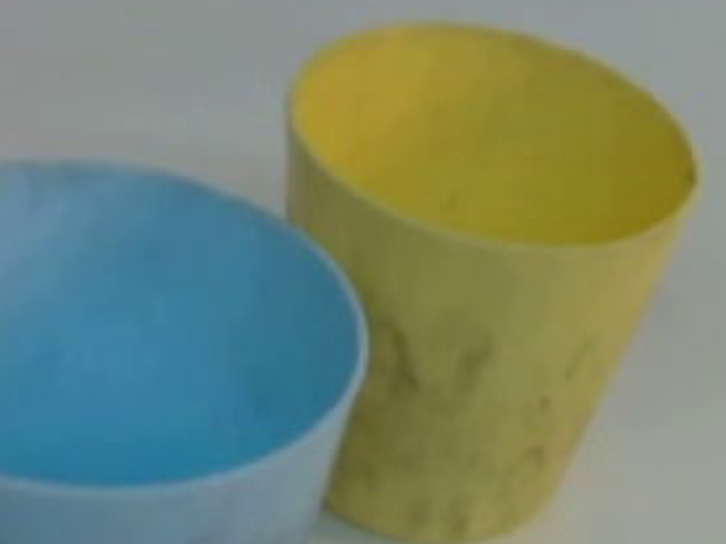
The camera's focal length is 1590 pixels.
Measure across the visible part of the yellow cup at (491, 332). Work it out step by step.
Actual span ≈ 10.3 cm
Opposite edges: (491, 30), (491, 534)
Apparent span = 534 - 30 = 504 px
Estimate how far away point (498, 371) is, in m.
0.29
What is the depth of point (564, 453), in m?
0.33
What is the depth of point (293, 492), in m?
0.23
